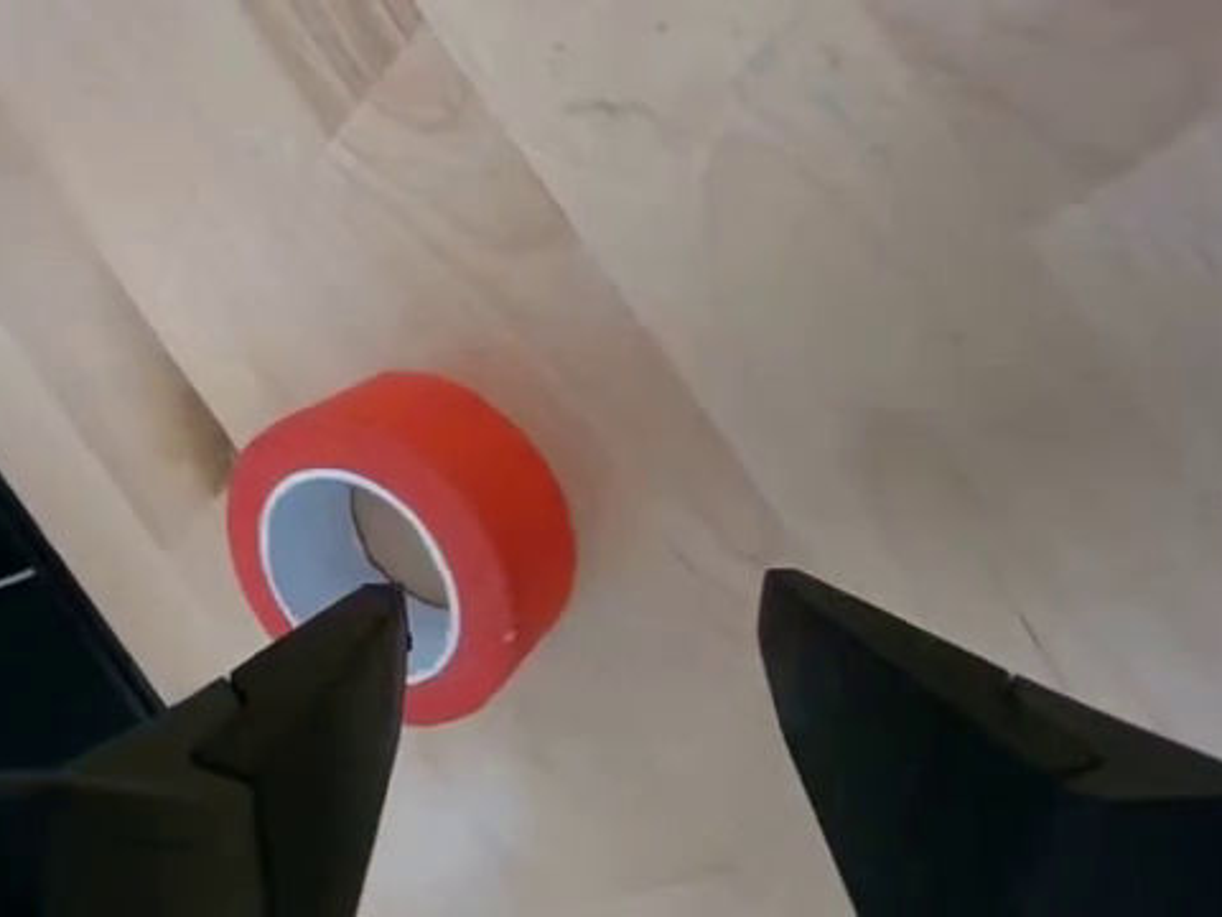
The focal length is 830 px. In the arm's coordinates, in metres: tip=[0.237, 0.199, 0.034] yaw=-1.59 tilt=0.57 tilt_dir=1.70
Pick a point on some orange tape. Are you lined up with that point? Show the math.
Orange tape: pixel (406, 436)
Going straight down, the gripper lands at: (675, 506)
Error right in the picture ≈ -0.038 m
Error up in the picture ≈ 0.011 m
Picture right, in the arm's axes = (cos(yaw), sin(yaw)) = (cos(-1.59), sin(-1.59)) = (-0.019, -1.000)
Picture up, in the arm's axes = (-sin(yaw), cos(yaw)) = (1.000, -0.019)
Move = error right * picture right + error up * picture up = -0.038 * (-0.019, -1.000) + 0.011 * (1.000, -0.019) = (0.012, 0.038) m
Goal = tip + move = (0.237, 0.199) + (0.012, 0.038) = (0.249, 0.237) m
Distance to move = sqrt(0.012^2 + 0.038^2) = 0.040 m
Lined up (within 0.02 m)? 0.040 >= 0.02, so no
